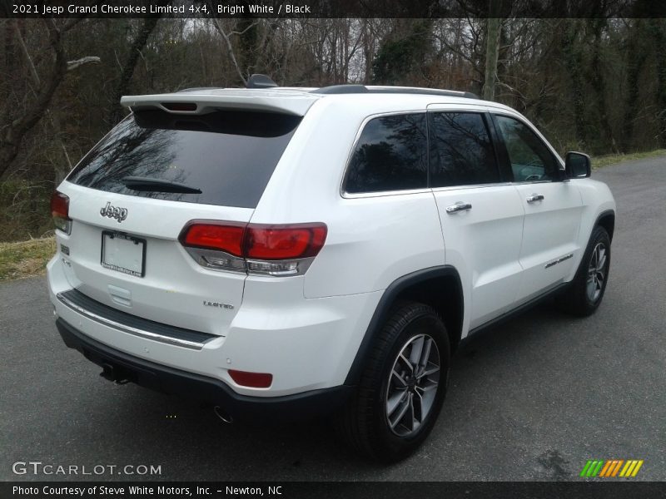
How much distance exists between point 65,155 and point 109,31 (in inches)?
215

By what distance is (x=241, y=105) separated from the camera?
268 centimetres

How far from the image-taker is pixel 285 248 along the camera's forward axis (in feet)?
7.88

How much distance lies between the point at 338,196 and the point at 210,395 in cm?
101

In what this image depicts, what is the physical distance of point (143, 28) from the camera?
70.2 ft

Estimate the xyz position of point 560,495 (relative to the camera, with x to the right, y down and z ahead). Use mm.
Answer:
(1063, 1149, 2793)

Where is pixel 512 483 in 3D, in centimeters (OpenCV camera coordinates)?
(86, 112, 287)

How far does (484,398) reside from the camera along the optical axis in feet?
12.1

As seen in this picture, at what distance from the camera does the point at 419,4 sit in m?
26.2

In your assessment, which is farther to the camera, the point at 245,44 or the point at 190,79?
the point at 190,79

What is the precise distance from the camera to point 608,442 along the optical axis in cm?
322

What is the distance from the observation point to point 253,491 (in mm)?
2816

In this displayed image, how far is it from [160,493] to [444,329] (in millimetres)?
1611

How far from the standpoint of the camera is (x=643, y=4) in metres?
28.4

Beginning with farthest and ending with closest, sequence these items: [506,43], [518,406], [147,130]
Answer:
[506,43] → [518,406] → [147,130]

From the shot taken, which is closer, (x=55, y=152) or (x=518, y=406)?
(x=518, y=406)

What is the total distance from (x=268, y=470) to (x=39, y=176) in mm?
21171

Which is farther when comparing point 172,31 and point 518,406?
point 172,31

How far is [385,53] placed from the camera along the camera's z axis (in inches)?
1073

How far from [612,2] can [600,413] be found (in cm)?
3118

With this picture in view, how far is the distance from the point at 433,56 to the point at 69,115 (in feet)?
50.2

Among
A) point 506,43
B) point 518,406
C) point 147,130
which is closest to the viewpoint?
point 147,130

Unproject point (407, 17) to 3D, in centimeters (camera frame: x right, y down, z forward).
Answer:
(332, -1035, 2661)
